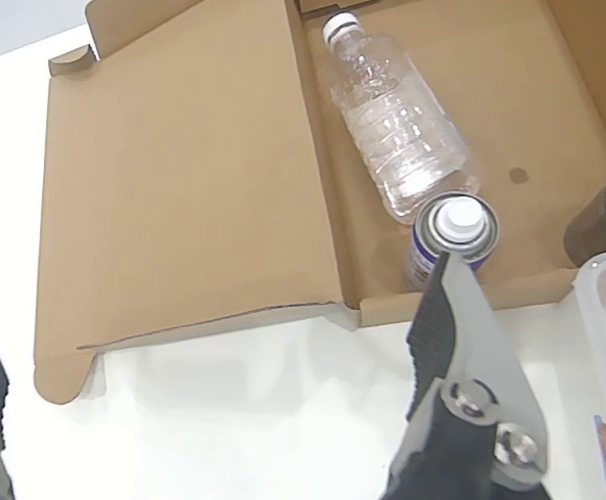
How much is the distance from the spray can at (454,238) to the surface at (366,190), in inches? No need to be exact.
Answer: 5 in
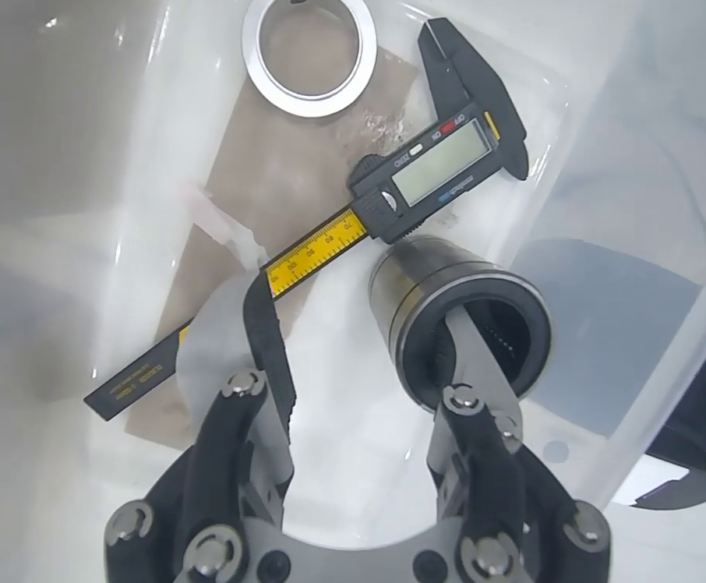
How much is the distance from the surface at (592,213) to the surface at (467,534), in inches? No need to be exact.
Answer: 5 in
